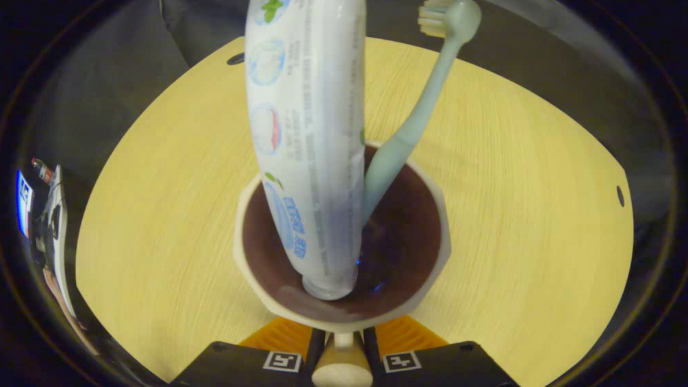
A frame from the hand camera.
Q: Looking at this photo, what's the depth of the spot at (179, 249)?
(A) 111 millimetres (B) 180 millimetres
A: B
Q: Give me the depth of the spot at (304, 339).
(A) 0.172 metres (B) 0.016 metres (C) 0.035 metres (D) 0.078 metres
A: D
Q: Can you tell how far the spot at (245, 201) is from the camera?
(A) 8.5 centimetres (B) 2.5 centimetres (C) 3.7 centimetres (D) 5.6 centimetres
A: A
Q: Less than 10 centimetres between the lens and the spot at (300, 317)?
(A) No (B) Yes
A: B
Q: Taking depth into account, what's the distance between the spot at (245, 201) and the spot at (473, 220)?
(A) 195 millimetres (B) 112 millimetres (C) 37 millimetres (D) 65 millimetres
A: A
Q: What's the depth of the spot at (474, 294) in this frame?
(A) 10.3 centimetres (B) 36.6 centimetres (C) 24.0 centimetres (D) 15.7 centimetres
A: D
